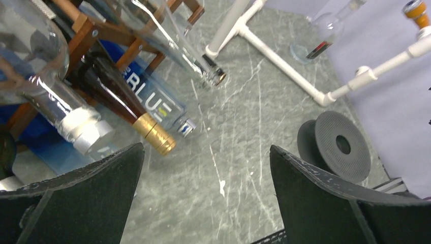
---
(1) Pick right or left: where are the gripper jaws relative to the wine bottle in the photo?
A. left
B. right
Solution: B. right
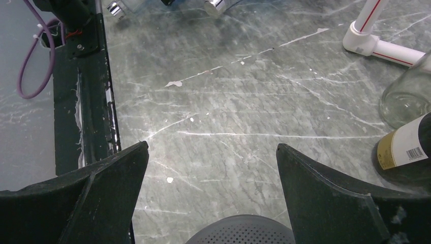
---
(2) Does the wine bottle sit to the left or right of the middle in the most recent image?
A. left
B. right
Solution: B. right
